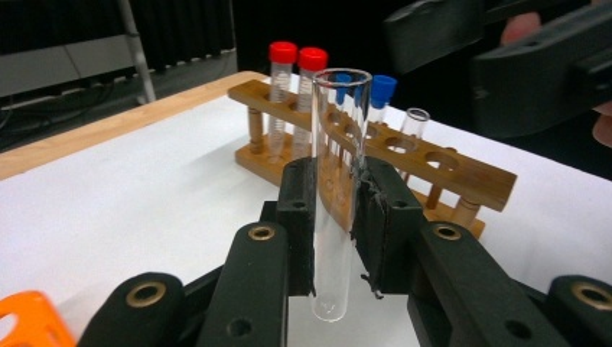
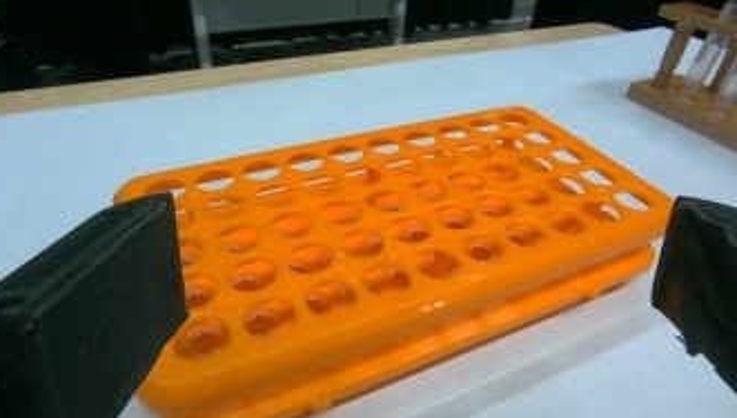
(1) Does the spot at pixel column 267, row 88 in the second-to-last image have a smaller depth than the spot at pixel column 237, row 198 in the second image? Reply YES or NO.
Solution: NO.
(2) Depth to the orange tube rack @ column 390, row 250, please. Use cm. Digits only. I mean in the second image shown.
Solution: 19.9
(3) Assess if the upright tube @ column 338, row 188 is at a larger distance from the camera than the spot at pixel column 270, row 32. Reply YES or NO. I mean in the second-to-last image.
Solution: NO.
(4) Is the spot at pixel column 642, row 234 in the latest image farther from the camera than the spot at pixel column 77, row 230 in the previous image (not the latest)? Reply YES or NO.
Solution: NO.
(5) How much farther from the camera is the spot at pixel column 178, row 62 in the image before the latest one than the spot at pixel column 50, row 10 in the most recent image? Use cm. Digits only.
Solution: 61.0
